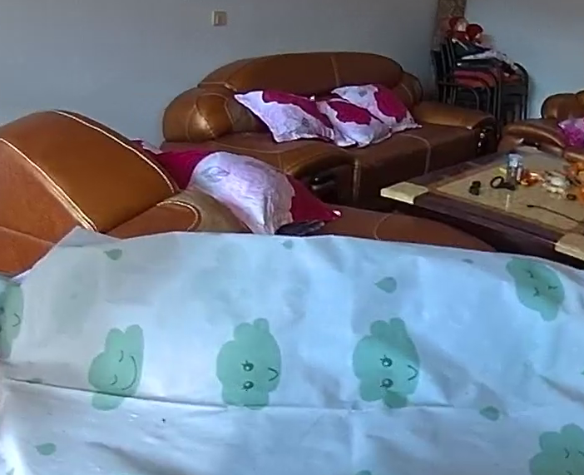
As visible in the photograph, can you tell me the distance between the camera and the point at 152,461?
268 millimetres

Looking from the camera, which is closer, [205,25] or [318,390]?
[318,390]

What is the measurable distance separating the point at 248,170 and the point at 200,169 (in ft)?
0.456

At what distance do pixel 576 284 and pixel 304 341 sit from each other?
205 mm

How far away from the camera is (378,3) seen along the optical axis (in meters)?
3.694

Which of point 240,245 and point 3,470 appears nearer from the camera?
point 3,470

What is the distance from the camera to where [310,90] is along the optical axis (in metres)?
2.946

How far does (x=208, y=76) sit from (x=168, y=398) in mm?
2724

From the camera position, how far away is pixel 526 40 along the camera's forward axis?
3933 mm

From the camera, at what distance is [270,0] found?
9.771 ft

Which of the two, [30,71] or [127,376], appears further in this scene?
[30,71]

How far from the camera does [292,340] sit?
0.344 metres

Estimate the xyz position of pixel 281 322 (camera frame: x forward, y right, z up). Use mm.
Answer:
(350, -7, -58)

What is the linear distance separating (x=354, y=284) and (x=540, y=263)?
15.0cm

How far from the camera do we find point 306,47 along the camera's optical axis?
10.831 feet

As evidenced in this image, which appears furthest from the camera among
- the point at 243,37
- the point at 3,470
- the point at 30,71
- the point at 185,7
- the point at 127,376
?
the point at 243,37

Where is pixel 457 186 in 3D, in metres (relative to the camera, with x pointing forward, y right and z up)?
(1.839, 0.608, 0.204)

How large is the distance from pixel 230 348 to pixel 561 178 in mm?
2015

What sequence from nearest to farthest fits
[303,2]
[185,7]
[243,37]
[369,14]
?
[185,7]
[243,37]
[303,2]
[369,14]

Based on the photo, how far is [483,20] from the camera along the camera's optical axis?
4155 millimetres

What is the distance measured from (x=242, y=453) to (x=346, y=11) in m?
3.683

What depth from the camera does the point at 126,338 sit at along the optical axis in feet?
1.137

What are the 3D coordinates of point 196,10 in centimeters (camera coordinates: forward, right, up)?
(263.1, -58.2, 128.1)
